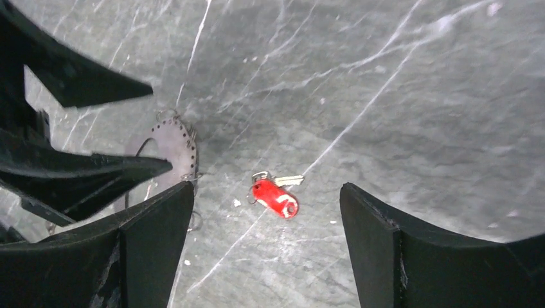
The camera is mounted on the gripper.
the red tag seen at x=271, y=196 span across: 22 millimeters
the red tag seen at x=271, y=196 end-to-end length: 49 millimeters
